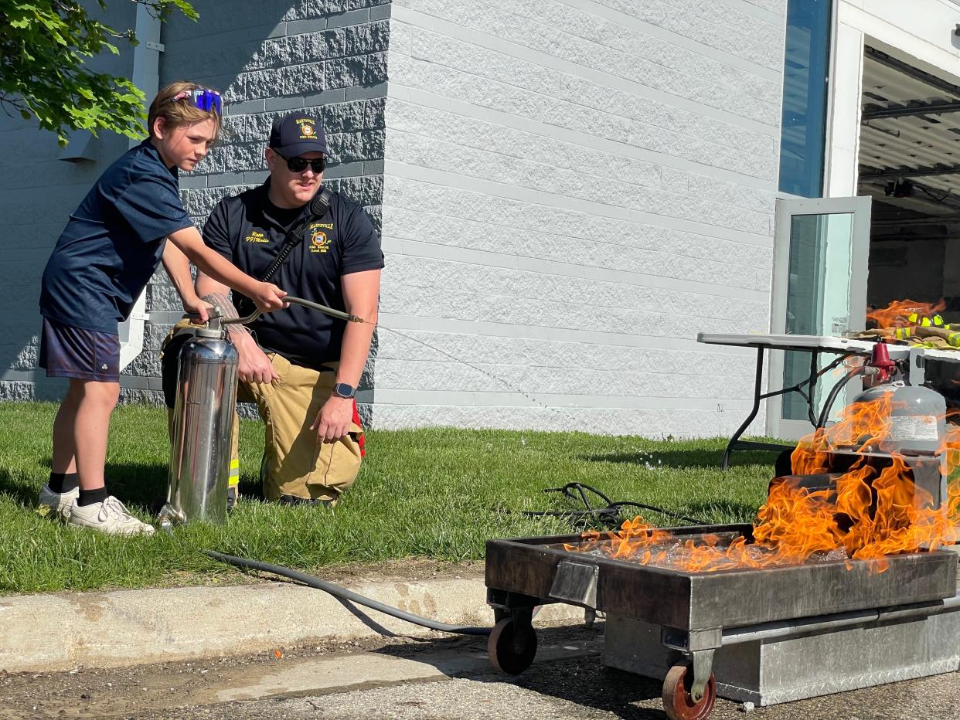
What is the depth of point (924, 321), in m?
8.305
